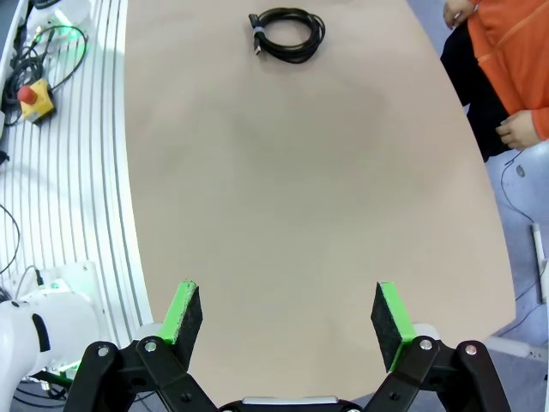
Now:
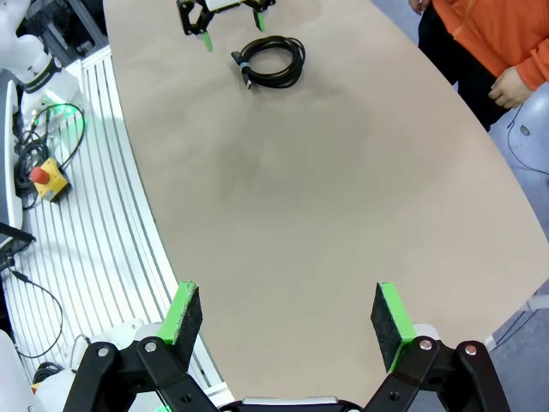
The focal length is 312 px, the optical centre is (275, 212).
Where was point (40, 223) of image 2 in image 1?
[18, 143]
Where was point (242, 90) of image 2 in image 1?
[249, 55]
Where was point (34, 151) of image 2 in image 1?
[29, 68]
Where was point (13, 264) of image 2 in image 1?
out of view
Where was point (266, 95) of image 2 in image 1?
[273, 66]
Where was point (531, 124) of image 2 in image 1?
[529, 167]
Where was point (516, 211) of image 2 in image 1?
[492, 252]
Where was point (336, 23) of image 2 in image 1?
[365, 14]
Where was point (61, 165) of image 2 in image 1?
[51, 88]
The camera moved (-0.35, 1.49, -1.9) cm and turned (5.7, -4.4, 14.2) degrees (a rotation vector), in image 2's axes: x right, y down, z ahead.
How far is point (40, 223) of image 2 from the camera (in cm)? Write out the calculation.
Same point in image 1: (18, 143)
Lens distortion: too large to triangulate
Depth by eye ≈ 64.0 cm
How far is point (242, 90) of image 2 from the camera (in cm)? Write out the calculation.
Same point in image 1: (249, 55)
Lens distortion: too large to triangulate
Depth by eye ≈ 52.5 cm
